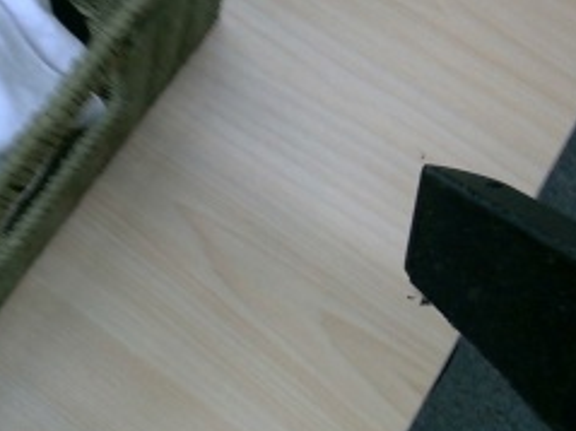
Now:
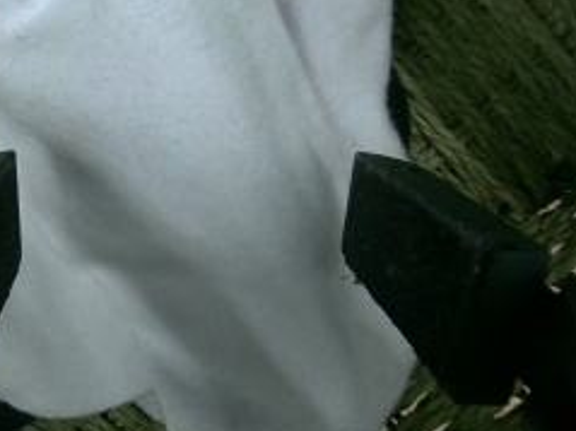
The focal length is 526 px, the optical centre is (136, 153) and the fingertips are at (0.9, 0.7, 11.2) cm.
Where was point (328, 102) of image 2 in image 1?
[4, 2]
